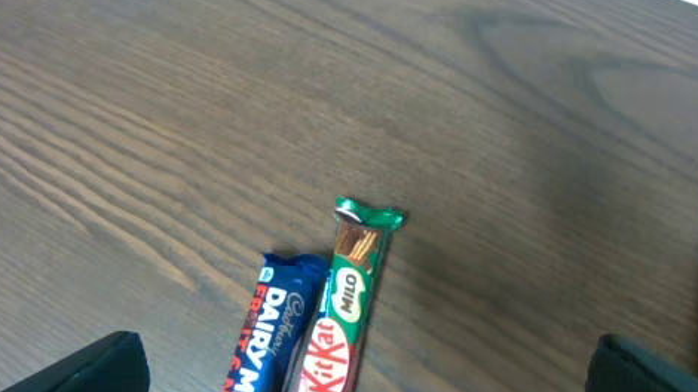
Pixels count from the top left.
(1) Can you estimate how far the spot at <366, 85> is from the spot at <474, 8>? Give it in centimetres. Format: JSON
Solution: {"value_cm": 10.8}
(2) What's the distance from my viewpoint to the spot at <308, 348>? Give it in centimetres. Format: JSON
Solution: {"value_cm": 24.4}
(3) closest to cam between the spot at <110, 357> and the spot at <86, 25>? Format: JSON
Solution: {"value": "spot at <110, 357>"}
